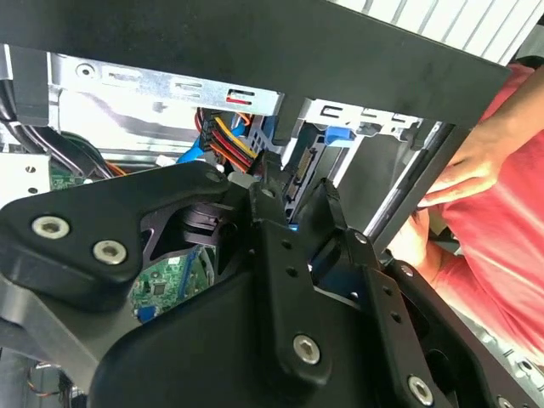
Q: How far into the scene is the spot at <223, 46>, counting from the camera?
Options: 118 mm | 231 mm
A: 118 mm
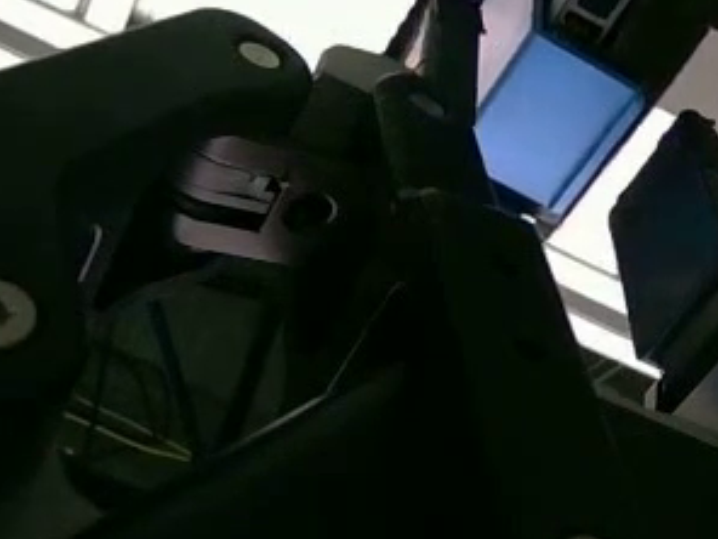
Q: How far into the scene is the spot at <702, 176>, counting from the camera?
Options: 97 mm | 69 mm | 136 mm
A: 136 mm
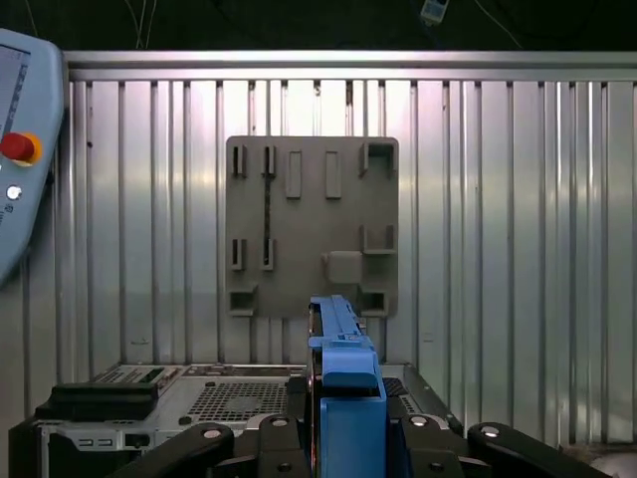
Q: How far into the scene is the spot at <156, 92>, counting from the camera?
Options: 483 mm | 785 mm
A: 483 mm
